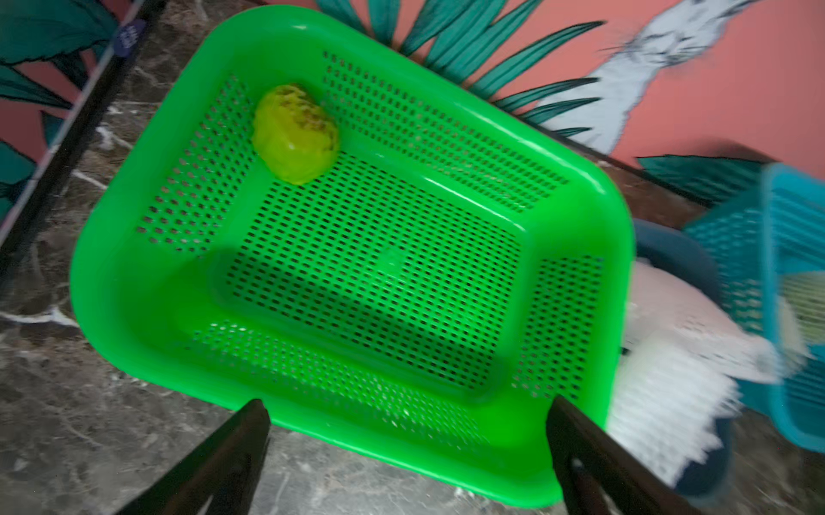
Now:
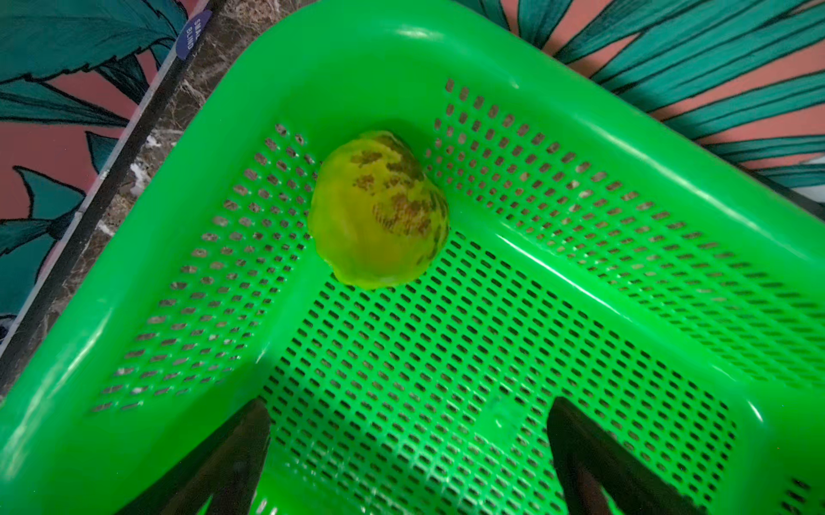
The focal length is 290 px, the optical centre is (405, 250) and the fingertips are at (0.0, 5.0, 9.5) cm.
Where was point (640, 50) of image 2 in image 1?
[440, 46]
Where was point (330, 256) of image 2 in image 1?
[271, 151]
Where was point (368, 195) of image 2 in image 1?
[289, 110]
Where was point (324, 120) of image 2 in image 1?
[256, 76]
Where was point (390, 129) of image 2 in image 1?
[297, 84]
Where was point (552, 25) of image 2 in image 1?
[391, 32]
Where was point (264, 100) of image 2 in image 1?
[223, 59]
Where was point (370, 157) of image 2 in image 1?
[287, 92]
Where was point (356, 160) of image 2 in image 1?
[279, 93]
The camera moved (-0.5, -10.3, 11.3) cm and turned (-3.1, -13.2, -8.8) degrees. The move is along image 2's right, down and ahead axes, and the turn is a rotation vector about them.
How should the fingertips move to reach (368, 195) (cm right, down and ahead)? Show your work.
Match in image 1: (289, 110)
Lens distortion: small, but non-square pixels can throw off triangulation
Depth by eye ~ 12.8 cm
Right of the camera ~ -1.6 cm
Down from the camera ~ -2.2 cm
From the fingertips = (right, down, depth) - fingertips = (-1.6, -2.2, 12.8) - (0.0, 5.0, 9.5) = (-1.6, -7.2, 3.3) cm
Between the fingers? no
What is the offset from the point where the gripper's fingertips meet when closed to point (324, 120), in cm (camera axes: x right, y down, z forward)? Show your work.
Match in image 1: (256, 76)
Lens distortion: small, but non-square pixels can throw off triangulation
Depth by eye ~ 14.1 cm
Right of the camera ~ -3.9 cm
Down from the camera ~ -5.9 cm
From the fingertips = (right, down, depth) - fingertips = (-3.9, -5.9, 14.1) - (0.0, 5.0, 9.5) = (-3.9, -10.9, 4.6) cm
Between the fingers? no
